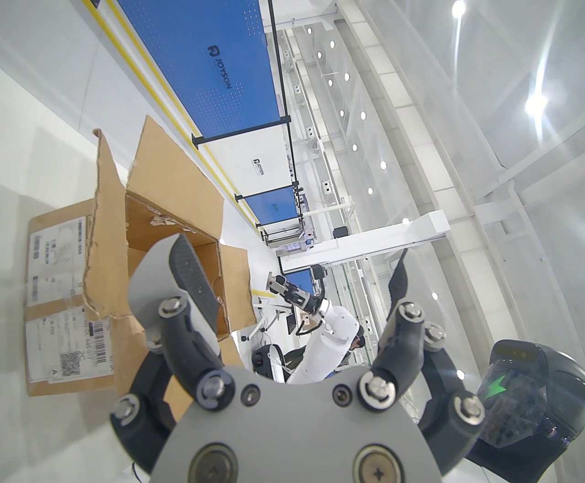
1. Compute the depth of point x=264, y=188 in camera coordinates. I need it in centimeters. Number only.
363.4
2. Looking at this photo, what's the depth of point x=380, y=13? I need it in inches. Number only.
207.7
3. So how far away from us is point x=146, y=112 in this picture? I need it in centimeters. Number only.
165.2
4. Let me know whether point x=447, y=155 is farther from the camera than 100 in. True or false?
True.
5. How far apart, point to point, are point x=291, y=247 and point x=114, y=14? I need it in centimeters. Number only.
500.7
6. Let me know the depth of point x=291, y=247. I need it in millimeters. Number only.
5914
